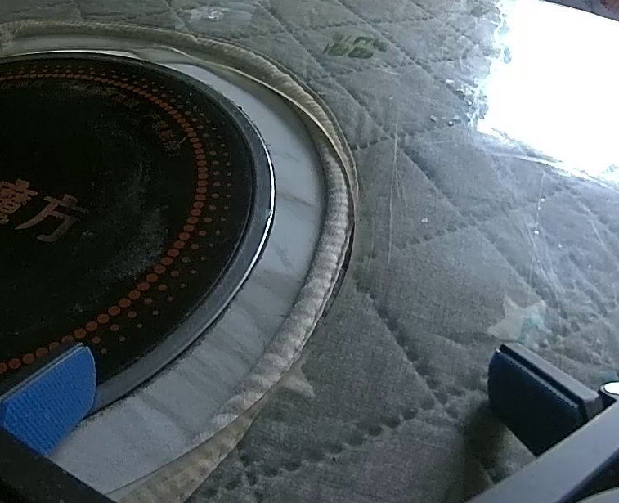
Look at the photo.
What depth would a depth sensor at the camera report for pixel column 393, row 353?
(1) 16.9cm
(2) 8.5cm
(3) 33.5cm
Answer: (1) 16.9cm
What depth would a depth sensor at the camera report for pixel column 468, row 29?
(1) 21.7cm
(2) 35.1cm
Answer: (2) 35.1cm
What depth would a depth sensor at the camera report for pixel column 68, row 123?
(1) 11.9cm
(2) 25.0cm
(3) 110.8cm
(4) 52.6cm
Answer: (2) 25.0cm
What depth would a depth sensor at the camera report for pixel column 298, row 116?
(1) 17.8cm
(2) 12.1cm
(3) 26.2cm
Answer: (3) 26.2cm
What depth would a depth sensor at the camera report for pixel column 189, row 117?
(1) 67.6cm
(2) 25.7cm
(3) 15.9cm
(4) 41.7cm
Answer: (2) 25.7cm
